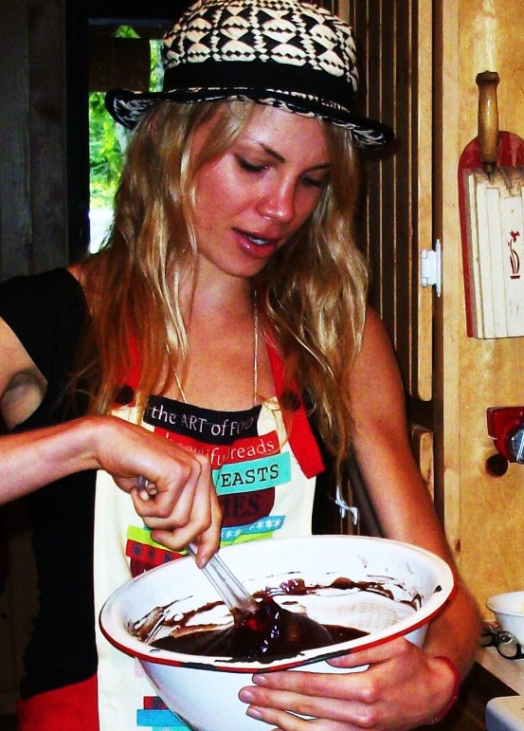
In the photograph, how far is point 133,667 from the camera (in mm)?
1298

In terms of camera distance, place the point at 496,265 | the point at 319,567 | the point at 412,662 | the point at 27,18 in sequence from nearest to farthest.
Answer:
the point at 412,662, the point at 319,567, the point at 496,265, the point at 27,18

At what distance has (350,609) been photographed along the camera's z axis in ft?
4.36

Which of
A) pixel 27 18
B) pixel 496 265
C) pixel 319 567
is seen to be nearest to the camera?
pixel 319 567

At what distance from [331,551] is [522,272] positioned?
27.6 inches

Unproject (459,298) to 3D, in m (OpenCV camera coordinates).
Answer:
(0.31, -0.11, 1.88)

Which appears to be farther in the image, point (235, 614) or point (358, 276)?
point (358, 276)

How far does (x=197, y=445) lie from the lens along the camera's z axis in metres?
1.37

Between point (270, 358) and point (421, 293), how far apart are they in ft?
1.66

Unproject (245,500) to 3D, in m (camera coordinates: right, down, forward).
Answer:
(-0.02, 0.16, 1.39)

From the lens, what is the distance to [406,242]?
2.02 metres

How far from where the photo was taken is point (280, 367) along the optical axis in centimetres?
149

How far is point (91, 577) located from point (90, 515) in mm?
69

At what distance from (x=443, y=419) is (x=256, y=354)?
0.48m

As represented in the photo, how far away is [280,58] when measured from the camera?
53.1 inches

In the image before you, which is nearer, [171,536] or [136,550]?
[171,536]

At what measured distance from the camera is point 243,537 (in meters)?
1.39

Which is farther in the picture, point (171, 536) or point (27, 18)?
point (27, 18)

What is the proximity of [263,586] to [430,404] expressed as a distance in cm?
69

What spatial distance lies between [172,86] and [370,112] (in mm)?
911

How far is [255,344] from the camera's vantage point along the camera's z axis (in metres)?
1.52

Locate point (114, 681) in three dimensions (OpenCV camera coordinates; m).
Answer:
(-0.16, 0.34, 1.30)

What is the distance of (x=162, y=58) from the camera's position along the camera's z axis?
1.50 metres
